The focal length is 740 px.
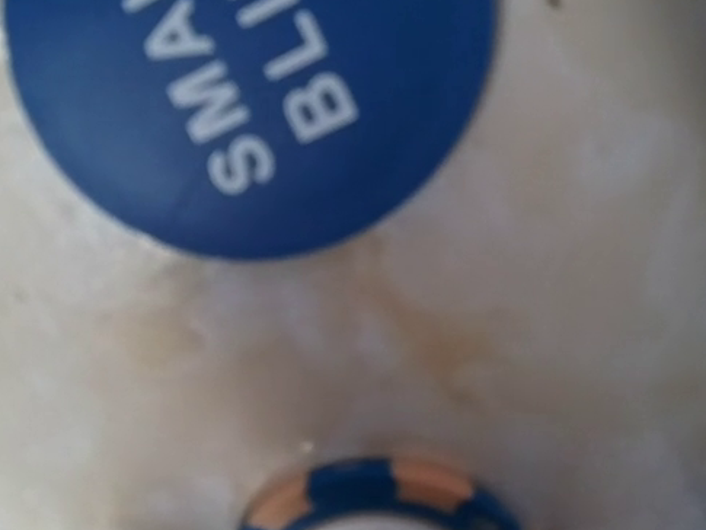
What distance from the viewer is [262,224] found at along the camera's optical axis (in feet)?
0.25

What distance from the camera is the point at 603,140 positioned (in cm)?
7.3

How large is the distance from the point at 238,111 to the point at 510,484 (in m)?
0.06

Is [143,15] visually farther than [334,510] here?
No

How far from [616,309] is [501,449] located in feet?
0.07

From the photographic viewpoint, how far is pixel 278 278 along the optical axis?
0.264ft

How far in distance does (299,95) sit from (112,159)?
21mm

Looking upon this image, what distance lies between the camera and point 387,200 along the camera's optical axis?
0.07m

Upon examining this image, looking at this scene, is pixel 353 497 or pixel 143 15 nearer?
pixel 143 15

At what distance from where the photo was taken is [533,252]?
7.8 centimetres

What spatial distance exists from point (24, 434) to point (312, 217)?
0.05 m

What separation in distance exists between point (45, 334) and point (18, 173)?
0.066 ft

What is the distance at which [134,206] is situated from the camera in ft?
0.25

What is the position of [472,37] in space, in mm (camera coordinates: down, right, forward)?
(-21, 11, 68)

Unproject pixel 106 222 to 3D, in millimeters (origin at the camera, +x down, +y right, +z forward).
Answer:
(-5, -27, 79)

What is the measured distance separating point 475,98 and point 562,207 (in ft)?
0.05

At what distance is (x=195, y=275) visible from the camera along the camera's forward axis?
8.1 cm

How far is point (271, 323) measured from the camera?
83 mm

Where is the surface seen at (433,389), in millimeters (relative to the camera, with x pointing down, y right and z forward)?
(14, 9, 85)

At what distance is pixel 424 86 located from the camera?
0.07m

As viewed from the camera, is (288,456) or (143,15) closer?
(143,15)
